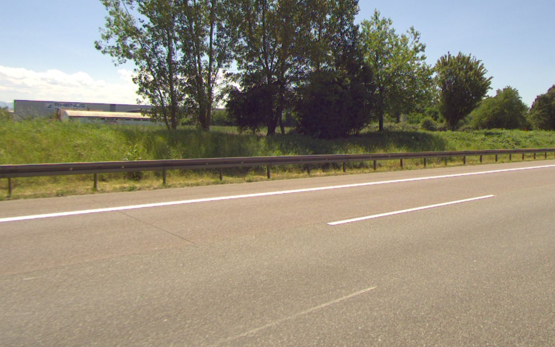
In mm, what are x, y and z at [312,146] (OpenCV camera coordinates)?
(1736, -1283, 21297)

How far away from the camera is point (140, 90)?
23.1 metres

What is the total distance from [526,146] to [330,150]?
73.6 feet

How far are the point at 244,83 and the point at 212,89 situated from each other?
3435 mm

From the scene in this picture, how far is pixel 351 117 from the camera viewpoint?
26.9 meters

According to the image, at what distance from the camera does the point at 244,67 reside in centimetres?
2331

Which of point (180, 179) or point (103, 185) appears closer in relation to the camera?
point (103, 185)

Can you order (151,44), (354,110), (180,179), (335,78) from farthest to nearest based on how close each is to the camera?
(354,110)
(335,78)
(151,44)
(180,179)

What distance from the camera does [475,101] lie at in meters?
38.1

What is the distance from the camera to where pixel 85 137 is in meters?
16.3

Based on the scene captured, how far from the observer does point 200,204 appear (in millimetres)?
9731

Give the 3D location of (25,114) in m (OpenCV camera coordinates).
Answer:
(-8.87, -2.02, 15.86)

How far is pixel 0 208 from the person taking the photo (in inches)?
368

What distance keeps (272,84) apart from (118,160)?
10.3 m

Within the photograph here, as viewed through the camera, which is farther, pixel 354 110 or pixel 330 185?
pixel 354 110

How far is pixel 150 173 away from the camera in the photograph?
50.3 feet

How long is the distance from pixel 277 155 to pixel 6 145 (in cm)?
879

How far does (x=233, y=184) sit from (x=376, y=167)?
367 inches

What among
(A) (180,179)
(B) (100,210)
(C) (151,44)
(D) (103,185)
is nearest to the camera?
(B) (100,210)

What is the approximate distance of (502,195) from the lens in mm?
10869

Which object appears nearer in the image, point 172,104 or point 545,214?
point 545,214

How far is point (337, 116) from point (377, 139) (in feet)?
10.8

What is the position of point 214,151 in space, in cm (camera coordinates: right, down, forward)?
(-253, -89, 1786)
